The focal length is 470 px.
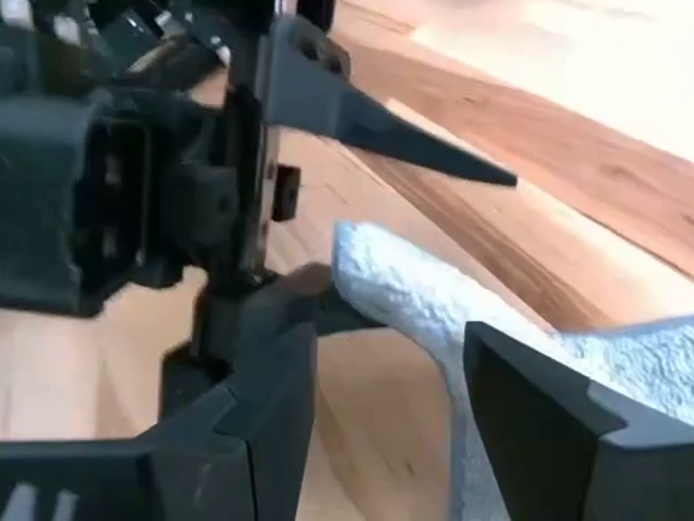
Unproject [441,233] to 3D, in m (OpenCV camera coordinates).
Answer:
(0.044, -0.013, 0.220)

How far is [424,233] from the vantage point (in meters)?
0.225

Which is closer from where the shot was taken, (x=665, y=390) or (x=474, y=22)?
(x=665, y=390)

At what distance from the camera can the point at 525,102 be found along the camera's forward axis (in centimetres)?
24.6

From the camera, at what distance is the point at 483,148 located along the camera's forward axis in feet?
0.786

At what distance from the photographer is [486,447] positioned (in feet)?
0.303

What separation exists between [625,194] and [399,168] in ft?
0.366

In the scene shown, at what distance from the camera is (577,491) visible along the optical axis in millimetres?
62

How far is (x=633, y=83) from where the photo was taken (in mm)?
221

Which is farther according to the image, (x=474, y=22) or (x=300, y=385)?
(x=474, y=22)

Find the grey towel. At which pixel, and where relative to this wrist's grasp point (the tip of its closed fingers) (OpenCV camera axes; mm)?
(402, 295), offset (5, -8, 31)

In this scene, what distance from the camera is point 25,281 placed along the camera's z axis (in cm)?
10.3

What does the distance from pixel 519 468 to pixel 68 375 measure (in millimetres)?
287

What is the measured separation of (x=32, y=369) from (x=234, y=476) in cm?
31.9

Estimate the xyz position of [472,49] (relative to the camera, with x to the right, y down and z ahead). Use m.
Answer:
(0.078, -0.131, 0.291)

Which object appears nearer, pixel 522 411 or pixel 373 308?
pixel 522 411

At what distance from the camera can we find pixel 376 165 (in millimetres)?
268

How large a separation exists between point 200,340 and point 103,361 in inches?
6.48
